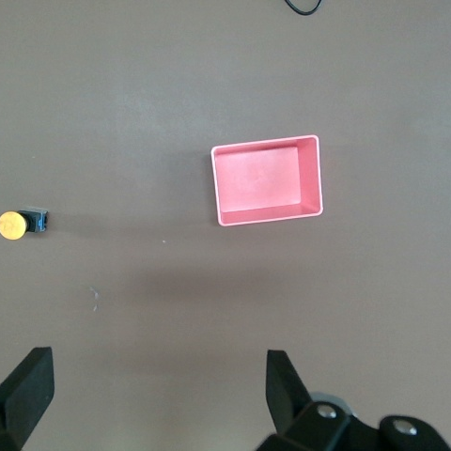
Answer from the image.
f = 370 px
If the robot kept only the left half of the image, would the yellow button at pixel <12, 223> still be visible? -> Yes
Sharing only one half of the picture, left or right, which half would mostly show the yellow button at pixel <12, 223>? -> Left
